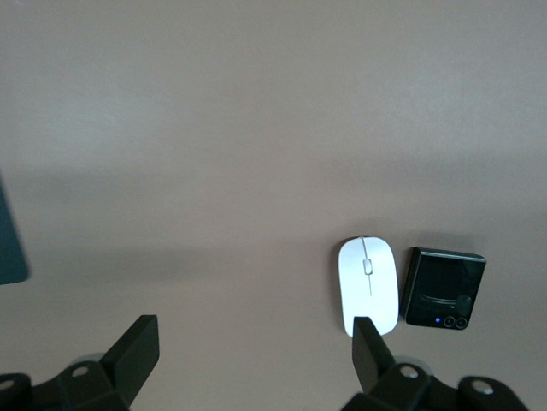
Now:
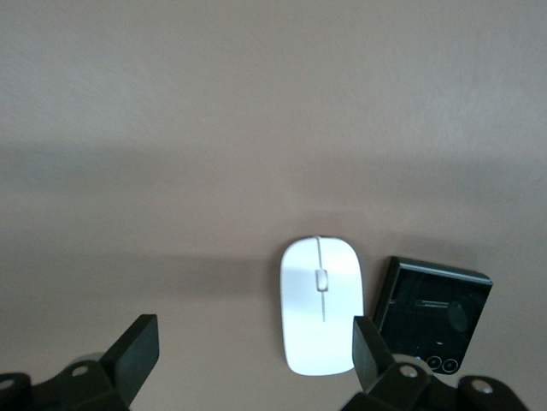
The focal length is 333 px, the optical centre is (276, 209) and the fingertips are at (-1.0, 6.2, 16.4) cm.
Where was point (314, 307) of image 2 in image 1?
[364, 285]
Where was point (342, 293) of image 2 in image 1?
[382, 274]
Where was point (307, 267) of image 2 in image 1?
[357, 258]
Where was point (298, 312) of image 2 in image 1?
[353, 289]
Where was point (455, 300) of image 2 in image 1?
[460, 275]
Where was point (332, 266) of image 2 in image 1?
[374, 256]
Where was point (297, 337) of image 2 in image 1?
[352, 308]
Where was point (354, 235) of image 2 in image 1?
[386, 234]
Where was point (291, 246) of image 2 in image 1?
[344, 244]
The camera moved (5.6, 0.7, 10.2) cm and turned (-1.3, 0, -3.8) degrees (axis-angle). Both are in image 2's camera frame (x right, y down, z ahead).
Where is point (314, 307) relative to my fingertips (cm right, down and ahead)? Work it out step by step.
Match in image 1: (364, 285)
Lens distortion: small
With the camera's turn undone = (364, 285) rotated by (1.3, 0, 3.8) degrees = (359, 283)
Disparity in x = 359 - 314 = 45 px
Pixels from centre = 359 - 276 = 83 px
Depth = (focal length × move right - pixels from centre × move ahead) / disparity = (333 × 5.6 - 83 × 10.2) / 45 = (1864.8 - 846.6) / 45 = 1018.2 / 45 = 22.6 cm
Right of the camera = (x - centre x) × depth / focal length = (314 - 276) × 22.6 / 333 = 2.6 cm
Down from the camera = (y - centre y) × depth / focal length = (307 - 209) × 22.6 / 333 = 6.7 cm
From the fingertips = (right, down, depth) - fingertips = (2.6, 6.7, 22.6) - (-1.0, 6.2, 16.4) = (3.6, 0.5, 6.2) cm
Between the fingers? no
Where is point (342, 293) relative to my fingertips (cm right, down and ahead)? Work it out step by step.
Match in image 1: (382, 274)
Lens distortion: small
With the camera's turn undone = (382, 274) rotated by (1.3, 0, 3.8) degrees = (377, 273)
Disparity in x = 377 - 342 = 35 px
Pixels from centre = 377 - 276 = 101 px
Depth = (focal length × move right - pixels from centre × move ahead) / disparity = (333 × 5.6 - 101 × 10.2) / 35 = (1864.8 - 1030.2) / 35 = 834.6 / 35 = 23.8 cm
Right of the camera = (x - centre x) × depth / focal length = (342 - 276) × 23.8 / 333 = 4.7 cm
Down from the camera = (y - centre y) × depth / focal length = (293 - 209) × 23.8 / 333 = 6.0 cm
From the fingertips = (right, down, depth) - fingertips = (4.7, 6.0, 23.8) - (-1.0, 6.2, 16.4) = (5.7, -0.2, 7.4) cm
Between the fingers? no
